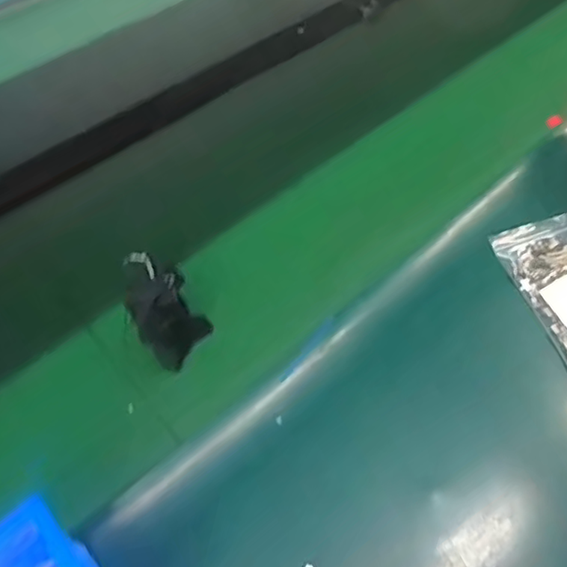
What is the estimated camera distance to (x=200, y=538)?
1.278ft

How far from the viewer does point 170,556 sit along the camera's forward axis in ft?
1.264

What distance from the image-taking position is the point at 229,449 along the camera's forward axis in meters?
0.416

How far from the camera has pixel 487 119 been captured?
2.360 ft

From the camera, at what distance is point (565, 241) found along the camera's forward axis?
45.2cm

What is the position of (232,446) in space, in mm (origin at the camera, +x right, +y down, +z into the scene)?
(-27, 103, 417)

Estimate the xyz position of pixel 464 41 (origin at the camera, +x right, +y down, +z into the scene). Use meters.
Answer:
(0.231, -0.310, 0.686)

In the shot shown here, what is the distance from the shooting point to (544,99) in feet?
2.262

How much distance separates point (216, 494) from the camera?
401 millimetres

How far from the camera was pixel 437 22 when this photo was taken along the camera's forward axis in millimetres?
680

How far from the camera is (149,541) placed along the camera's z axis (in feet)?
1.284
